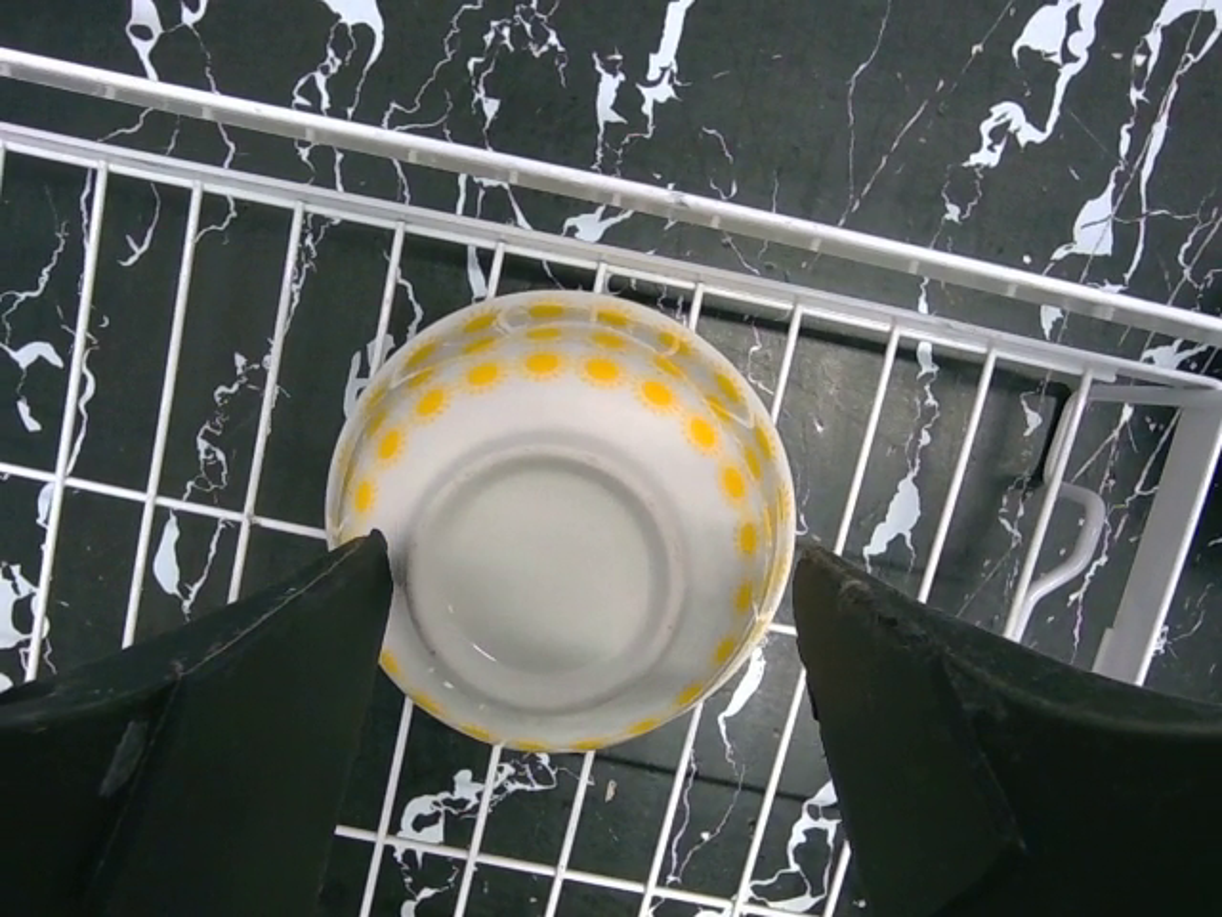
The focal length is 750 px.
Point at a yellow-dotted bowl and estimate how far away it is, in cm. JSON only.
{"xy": [554, 516], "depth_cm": 14.2}
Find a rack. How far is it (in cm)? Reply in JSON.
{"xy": [573, 182], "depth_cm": 12.8}
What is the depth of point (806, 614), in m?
0.136
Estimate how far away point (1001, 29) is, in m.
0.226
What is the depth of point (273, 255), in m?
0.236
